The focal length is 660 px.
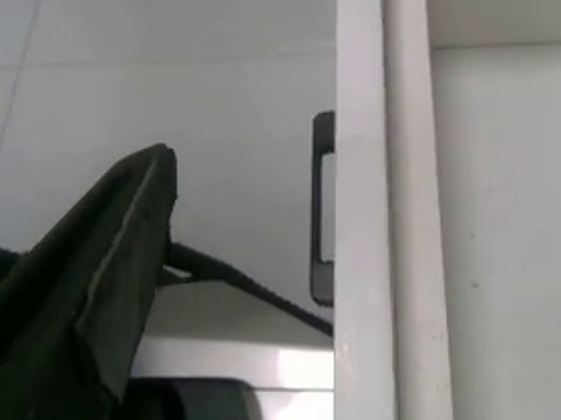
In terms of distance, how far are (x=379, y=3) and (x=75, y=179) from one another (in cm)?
74.0

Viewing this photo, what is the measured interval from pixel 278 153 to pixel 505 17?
1.664 ft

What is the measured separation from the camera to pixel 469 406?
0.339m

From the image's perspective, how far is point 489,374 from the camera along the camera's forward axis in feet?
1.128

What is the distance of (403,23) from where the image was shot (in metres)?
0.272

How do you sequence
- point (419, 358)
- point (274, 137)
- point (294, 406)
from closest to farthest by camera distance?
point (419, 358)
point (294, 406)
point (274, 137)

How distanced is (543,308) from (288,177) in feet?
1.709

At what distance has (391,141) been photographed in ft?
0.819

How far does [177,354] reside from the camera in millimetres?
549

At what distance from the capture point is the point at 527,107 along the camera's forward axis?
1.305 ft

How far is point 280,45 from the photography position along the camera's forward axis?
935 mm

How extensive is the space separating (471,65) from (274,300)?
26.7 cm

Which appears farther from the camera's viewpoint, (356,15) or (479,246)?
(479,246)

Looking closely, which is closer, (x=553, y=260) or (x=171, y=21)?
(x=553, y=260)

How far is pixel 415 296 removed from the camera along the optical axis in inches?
9.03

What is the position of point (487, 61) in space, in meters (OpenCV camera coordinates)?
(0.133, -0.095, 0.405)

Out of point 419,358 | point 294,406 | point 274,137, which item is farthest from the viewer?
point 274,137

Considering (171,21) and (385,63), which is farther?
(171,21)

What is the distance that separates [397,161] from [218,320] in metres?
0.344

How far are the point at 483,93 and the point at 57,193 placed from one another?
26.02 inches

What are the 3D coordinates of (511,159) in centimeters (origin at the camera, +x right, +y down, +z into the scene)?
(14.2, -3.1, 38.8)

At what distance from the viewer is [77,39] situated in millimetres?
1022

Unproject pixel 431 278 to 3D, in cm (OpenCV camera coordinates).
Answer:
(5.5, 2.5, 23.4)
